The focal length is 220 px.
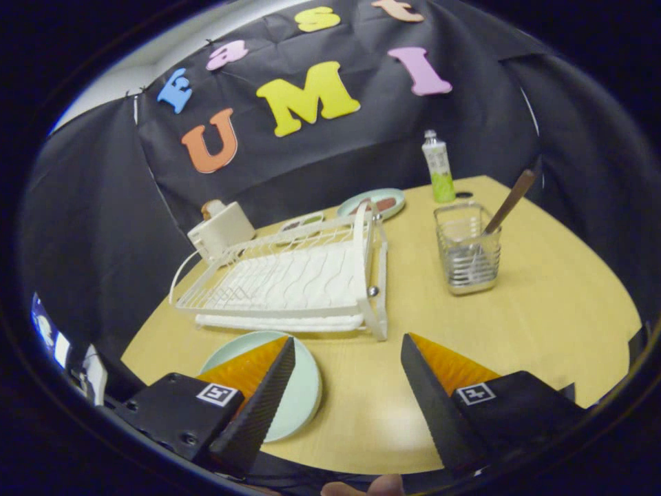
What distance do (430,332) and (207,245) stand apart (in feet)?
2.103

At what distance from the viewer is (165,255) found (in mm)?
942

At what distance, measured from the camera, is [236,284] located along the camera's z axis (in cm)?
49.6

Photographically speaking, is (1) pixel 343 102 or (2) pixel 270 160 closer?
(1) pixel 343 102

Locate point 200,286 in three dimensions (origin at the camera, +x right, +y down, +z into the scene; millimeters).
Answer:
(-296, 95, 430)

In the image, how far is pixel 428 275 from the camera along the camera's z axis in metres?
0.309

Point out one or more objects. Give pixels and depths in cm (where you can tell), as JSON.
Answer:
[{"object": "brown-handled spoon", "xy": [509, 201]}, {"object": "green-and-white bottle", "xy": [438, 167], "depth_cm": 46.9}, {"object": "pale green plate", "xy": [301, 386], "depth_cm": 20.1}, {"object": "white wire dish rack", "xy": [288, 279]}, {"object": "metal mesh basket", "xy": [467, 251]}]

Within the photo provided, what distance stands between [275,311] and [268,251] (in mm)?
453

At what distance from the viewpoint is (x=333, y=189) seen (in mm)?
870

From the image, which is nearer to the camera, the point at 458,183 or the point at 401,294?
the point at 401,294

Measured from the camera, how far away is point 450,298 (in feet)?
0.820

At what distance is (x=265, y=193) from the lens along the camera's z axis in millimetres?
926

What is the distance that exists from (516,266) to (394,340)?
0.215m

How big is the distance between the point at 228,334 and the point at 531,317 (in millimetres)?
465

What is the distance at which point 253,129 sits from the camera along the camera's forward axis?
768 mm

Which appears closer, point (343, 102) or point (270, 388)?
point (270, 388)

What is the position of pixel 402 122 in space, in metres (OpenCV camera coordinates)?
(0.256, -0.545, 0.671)

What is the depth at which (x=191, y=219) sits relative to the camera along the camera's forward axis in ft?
3.456
